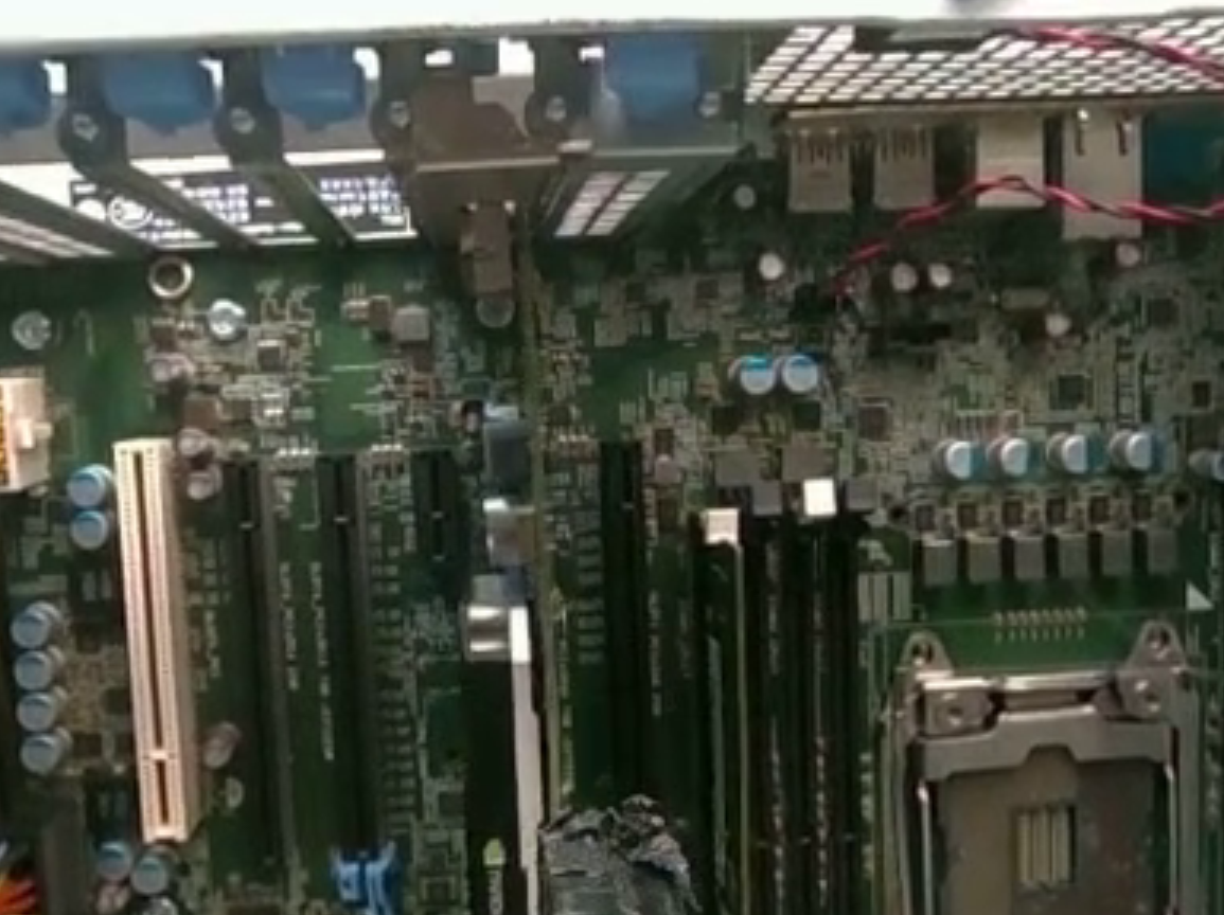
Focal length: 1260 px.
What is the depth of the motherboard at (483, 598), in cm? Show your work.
True span ≈ 27.2 cm
Edge pixels: (14, 598), (1219, 598)
Span in pixels = 1219 - 14 = 1205 px
Distance = focal length · true span / span in pixels = 1260 · 27.2 / 1205 = 28.4 cm
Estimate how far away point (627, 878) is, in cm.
15.6
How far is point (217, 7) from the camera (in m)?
0.12
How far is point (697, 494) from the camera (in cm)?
27.8
